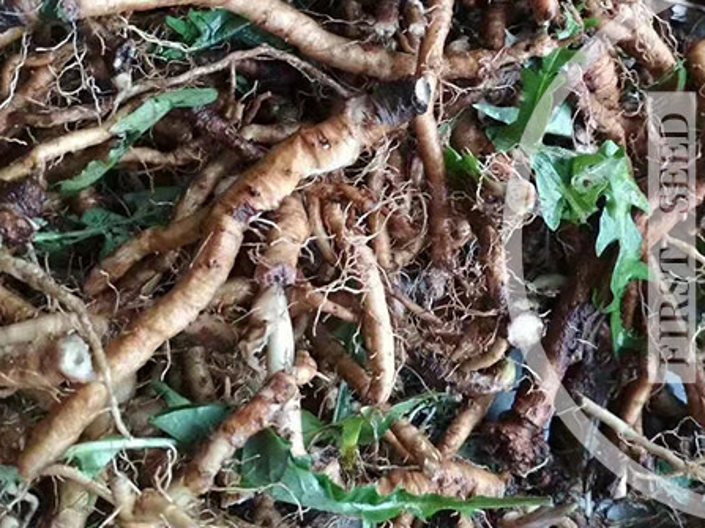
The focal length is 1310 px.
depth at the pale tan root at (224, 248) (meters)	0.360
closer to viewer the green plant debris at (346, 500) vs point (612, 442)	green plant debris at (346, 500)
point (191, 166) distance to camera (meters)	0.397
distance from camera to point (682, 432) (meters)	0.460
